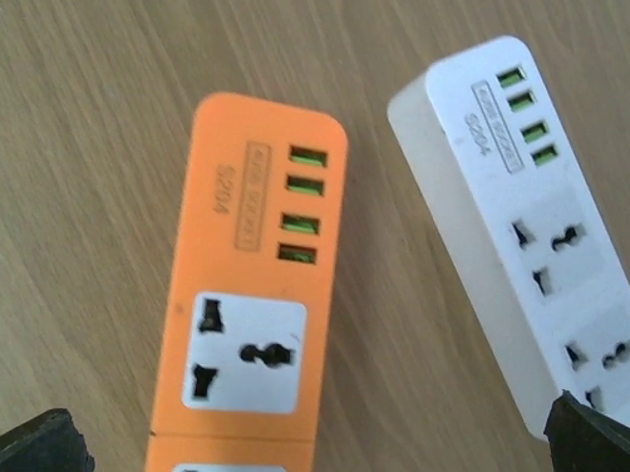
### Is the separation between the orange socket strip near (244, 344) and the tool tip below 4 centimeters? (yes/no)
No.

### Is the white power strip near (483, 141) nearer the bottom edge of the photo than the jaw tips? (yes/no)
No.

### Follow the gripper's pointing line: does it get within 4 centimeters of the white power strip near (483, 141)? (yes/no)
No.

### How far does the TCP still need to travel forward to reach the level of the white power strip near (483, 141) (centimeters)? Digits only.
10.4

